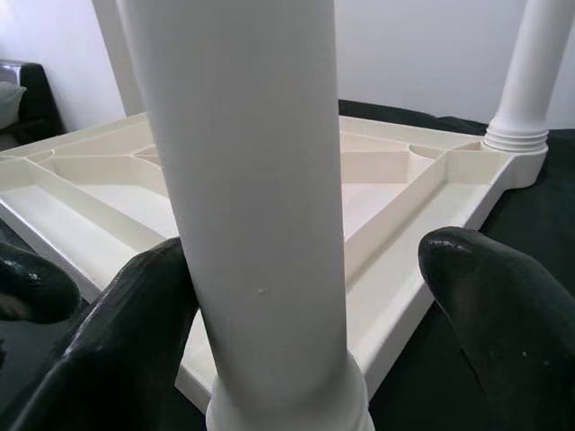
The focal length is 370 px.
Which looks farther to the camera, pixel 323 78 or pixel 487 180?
pixel 487 180

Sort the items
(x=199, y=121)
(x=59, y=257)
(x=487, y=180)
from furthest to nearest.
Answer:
(x=487, y=180), (x=59, y=257), (x=199, y=121)

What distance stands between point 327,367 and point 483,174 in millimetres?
305

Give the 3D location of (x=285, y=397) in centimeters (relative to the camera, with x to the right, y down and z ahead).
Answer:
(0.0, 4.1, 8.0)

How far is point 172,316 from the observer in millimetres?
72

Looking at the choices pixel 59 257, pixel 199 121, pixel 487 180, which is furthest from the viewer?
pixel 487 180

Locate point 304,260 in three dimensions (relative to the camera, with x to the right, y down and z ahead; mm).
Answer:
(3, 9, 68)

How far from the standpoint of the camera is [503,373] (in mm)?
66

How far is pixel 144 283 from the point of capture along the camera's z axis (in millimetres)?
70

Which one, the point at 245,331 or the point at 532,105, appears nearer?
the point at 245,331

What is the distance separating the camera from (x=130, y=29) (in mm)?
60

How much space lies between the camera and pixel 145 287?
0.228 ft

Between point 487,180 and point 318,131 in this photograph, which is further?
point 487,180

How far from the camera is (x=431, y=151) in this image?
34.9 cm

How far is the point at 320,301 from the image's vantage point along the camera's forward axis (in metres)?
0.073

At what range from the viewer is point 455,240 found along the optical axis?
8.6 cm

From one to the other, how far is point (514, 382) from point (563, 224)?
27.9 cm

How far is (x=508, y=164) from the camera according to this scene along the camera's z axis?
308mm

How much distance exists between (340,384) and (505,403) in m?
0.033

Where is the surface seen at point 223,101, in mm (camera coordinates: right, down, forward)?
(-10, -17, 57)

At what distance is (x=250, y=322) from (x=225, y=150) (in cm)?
3.5

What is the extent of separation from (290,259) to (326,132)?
2.4cm

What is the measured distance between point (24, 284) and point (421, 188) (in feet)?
0.885
